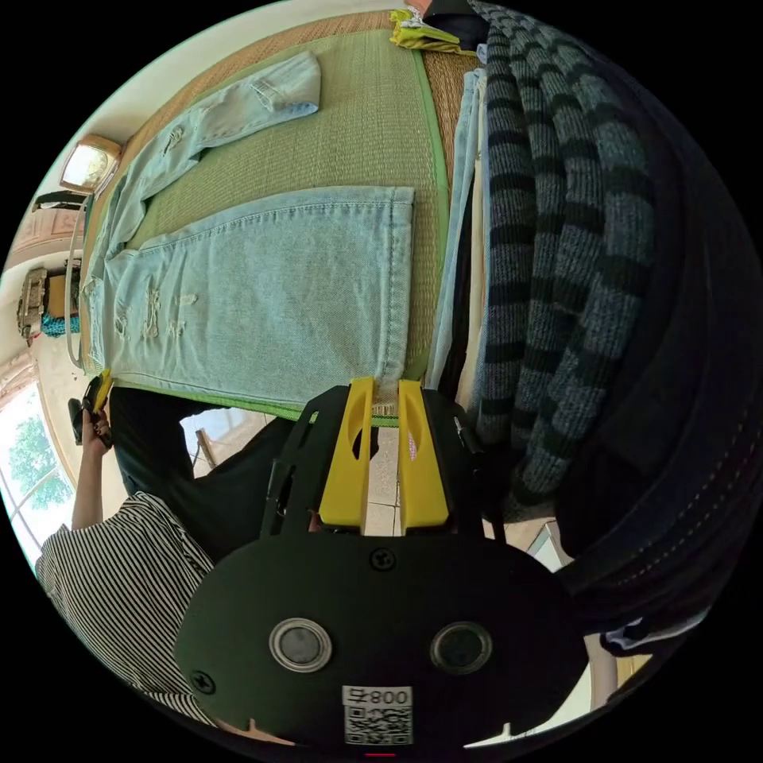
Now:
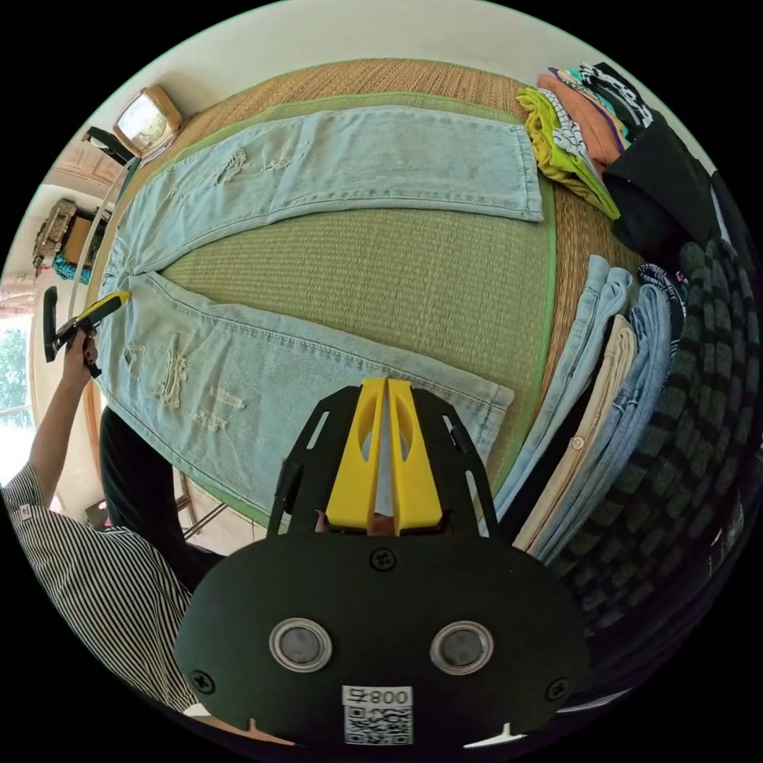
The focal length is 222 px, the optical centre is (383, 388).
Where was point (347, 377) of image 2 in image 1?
[264, 221]
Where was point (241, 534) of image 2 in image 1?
hidden
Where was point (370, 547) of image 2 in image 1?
on the gripper
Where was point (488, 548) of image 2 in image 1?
on the gripper
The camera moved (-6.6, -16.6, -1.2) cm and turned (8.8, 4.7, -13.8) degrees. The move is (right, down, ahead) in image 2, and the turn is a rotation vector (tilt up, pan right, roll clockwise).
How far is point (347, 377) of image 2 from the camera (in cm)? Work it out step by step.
Same point in image 1: (264, 221)
Lens distortion: too large to triangulate
Depth by eye: about 20.9 cm
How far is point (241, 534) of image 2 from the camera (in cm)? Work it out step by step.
Same point in image 1: hidden, so can't triangulate
Depth by eye: about 99.7 cm
